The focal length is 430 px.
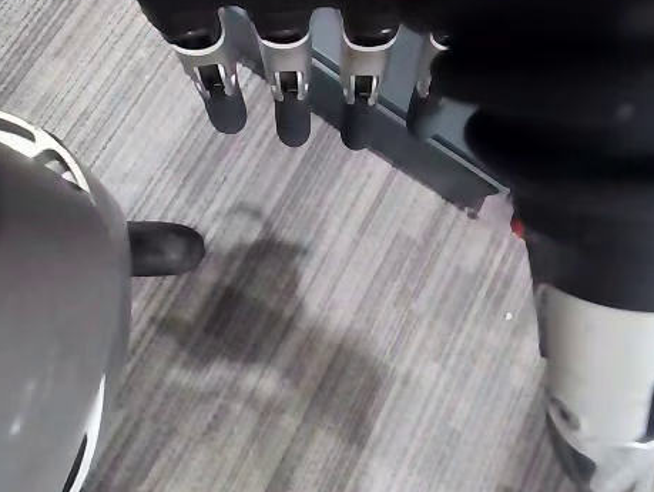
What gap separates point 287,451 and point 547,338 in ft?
1.849

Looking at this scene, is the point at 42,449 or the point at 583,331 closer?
the point at 583,331

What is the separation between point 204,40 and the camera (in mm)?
112

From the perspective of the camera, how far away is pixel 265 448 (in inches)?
22.83

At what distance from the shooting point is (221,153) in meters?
0.586

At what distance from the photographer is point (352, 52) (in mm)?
136

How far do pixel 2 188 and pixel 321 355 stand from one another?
19.80 inches

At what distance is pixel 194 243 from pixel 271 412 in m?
0.247

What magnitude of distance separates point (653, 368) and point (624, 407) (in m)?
0.013

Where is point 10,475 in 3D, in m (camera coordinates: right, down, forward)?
(-0.094, 0.069, 0.133)

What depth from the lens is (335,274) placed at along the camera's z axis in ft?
2.008

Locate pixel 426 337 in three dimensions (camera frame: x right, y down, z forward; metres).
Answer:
(0.148, 0.134, 0.633)

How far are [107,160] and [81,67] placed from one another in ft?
0.391

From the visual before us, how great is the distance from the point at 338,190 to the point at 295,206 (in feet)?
0.217

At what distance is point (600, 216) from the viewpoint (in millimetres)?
65

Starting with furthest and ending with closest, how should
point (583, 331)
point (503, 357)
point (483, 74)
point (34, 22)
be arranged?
point (503, 357) > point (34, 22) > point (583, 331) > point (483, 74)

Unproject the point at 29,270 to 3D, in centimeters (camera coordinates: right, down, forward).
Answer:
(-9.1, 0.7, 13.6)

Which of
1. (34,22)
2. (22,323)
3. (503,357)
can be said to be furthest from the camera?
(503,357)

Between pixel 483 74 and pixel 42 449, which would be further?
pixel 42 449

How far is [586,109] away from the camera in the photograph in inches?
2.19

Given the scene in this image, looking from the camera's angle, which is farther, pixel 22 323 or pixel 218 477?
pixel 218 477

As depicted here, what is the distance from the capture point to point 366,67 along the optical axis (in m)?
0.142

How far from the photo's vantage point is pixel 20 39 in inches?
21.07
